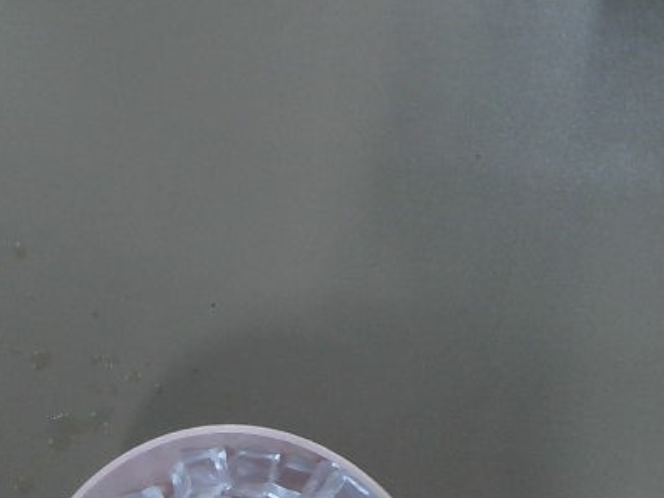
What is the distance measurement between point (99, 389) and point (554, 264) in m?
0.273

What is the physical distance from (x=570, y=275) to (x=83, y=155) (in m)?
0.304

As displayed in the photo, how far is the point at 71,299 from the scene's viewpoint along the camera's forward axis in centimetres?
48.4

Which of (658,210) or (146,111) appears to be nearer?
(658,210)

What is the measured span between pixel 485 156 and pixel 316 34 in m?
0.128

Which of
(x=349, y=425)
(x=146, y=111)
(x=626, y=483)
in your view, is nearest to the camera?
(x=626, y=483)

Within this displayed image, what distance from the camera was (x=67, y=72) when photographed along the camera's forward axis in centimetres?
51.3

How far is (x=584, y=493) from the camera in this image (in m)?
0.385

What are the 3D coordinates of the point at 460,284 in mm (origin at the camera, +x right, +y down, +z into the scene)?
(71, 19, 422)

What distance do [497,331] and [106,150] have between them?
0.263 metres

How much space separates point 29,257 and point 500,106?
0.299 metres

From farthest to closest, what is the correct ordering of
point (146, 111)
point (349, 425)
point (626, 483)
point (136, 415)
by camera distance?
point (146, 111)
point (136, 415)
point (349, 425)
point (626, 483)

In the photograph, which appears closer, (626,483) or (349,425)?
(626,483)

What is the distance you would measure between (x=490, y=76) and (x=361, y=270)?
0.436 ft

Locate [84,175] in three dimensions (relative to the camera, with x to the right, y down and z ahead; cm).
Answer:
(-15.1, -4.5, 49.6)

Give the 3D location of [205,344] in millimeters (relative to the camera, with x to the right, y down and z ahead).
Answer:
(-73, 55, 455)

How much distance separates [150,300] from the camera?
0.470 metres

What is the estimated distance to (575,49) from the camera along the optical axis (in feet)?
1.410

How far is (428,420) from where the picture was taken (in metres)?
0.414

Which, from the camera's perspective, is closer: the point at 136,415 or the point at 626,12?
the point at 626,12

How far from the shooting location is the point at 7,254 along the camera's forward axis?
1.643 ft

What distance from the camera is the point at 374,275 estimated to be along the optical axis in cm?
43.6

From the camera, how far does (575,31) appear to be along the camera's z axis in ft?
1.417
